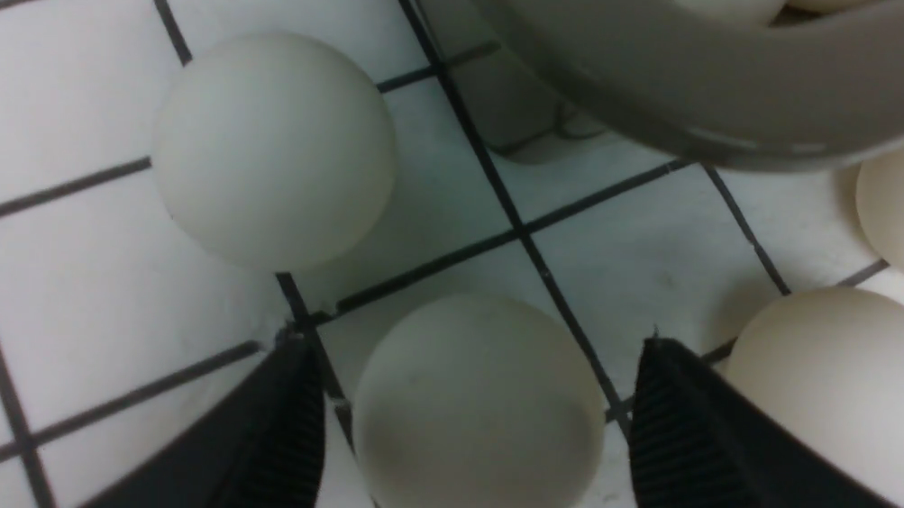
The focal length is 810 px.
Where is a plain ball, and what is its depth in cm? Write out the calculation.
Location: (275, 144)
Edges: (153, 166), (395, 139)
Size in pixels = √((395 − 153)² + (166 − 139)²) = 244 px
Physical size ≈ 3.9 cm
Depth = focal length × physical size / size in pixels = 810 × 3.9 / 244 = 12.9 cm
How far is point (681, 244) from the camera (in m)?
0.178
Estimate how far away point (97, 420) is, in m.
0.133
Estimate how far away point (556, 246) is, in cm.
17.0
